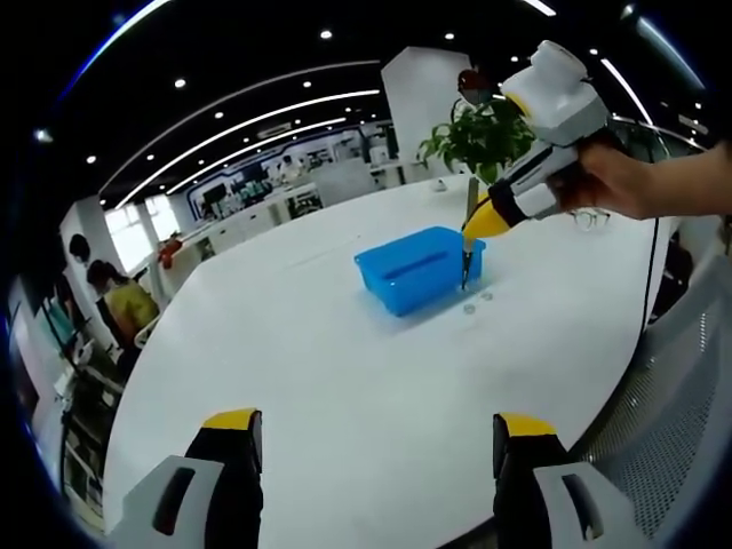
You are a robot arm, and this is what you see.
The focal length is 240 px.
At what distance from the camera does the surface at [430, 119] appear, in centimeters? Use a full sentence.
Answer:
From the viewpoint of this photo, the surface at [430, 119] is 243.8cm away.
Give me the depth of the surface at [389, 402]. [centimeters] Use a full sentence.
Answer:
Seen from the camera, the surface at [389, 402] lies at a depth of 21.4cm.
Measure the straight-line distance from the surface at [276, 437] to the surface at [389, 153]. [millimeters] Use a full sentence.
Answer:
A string stretched from the surface at [276, 437] to the surface at [389, 153] would measure 3646mm.
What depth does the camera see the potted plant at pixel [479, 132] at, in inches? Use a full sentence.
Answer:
The distance between the lens and the potted plant at pixel [479, 132] is 20.2in.
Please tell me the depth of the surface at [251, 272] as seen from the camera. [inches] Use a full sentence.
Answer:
From where the picture was taken, the surface at [251, 272] is about 23.1in away.
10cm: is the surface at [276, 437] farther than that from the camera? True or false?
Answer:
true
